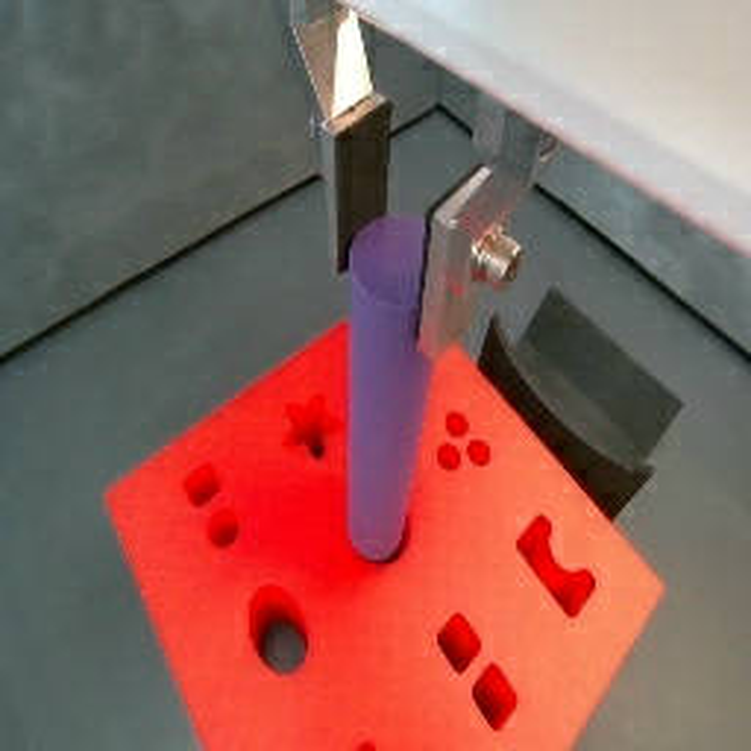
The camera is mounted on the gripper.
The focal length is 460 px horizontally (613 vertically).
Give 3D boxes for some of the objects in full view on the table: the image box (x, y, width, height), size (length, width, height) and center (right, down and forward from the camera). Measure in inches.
- black curved plastic part: [478, 290, 203, 229]; [4.6, 4.0, 2.5]; [5.9, 0.4, 13.4] in

